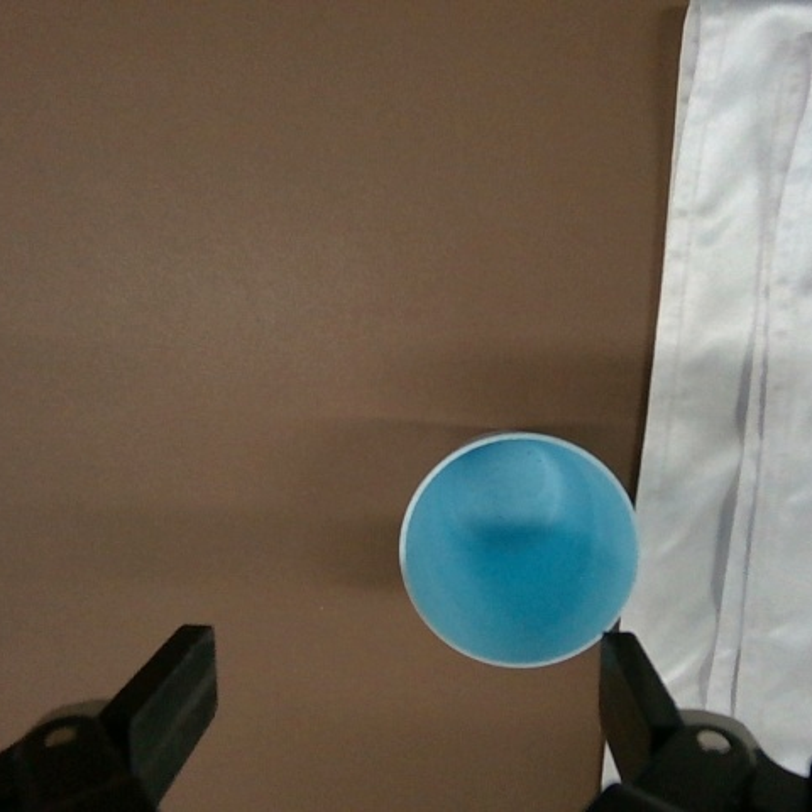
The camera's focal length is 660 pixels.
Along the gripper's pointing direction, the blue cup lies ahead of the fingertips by 12 cm.
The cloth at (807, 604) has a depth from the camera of 29 cm.
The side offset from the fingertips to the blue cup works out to 4 cm to the right.
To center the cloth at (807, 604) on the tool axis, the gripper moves 17 cm to the right and 3 cm down.
